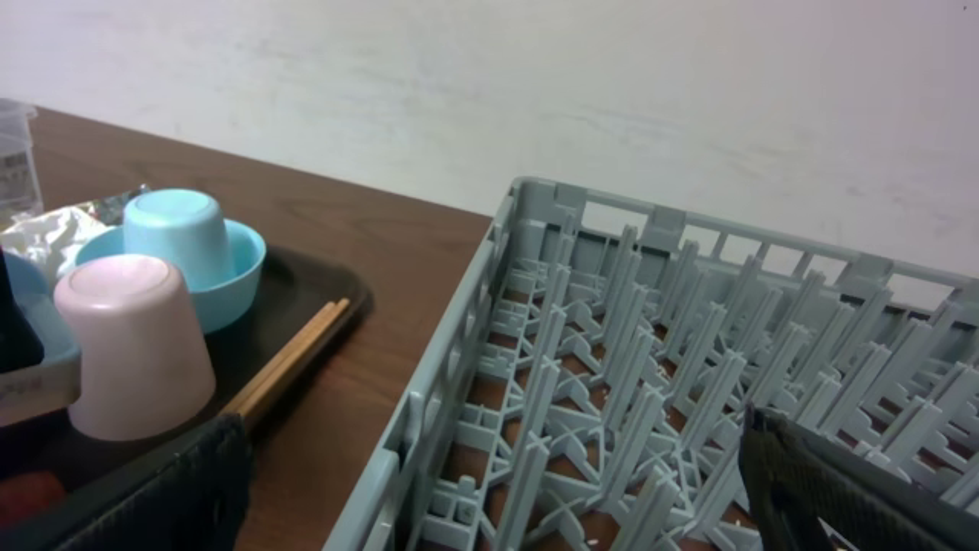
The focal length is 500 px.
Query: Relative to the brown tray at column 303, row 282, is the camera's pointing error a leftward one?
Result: no
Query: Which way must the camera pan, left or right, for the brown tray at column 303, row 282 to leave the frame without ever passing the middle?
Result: right
